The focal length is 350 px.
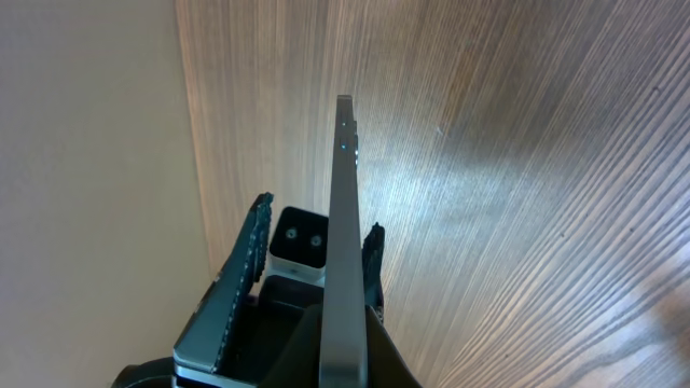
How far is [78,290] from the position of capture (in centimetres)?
50.5

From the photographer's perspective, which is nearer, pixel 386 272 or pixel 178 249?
pixel 386 272

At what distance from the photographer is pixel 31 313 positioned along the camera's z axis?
45.7cm

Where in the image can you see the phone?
(345, 216)

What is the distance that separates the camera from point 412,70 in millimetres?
343

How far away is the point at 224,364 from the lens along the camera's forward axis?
16.0 centimetres

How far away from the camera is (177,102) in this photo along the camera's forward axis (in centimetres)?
53.0

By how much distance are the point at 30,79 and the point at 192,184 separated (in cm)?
28.9

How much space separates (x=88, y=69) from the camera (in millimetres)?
405

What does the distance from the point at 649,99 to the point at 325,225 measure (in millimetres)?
262

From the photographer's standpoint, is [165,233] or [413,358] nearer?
[413,358]

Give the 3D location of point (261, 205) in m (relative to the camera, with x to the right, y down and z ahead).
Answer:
(-0.034, 0.005, 0.148)

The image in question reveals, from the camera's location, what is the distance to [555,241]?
34.8cm

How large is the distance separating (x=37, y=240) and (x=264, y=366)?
43.0cm

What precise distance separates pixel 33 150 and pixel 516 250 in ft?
1.786

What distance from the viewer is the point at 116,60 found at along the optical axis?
0.428 meters

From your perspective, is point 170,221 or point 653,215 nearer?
point 653,215

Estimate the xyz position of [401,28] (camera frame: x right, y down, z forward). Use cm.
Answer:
(5.7, -15.6, 33.0)
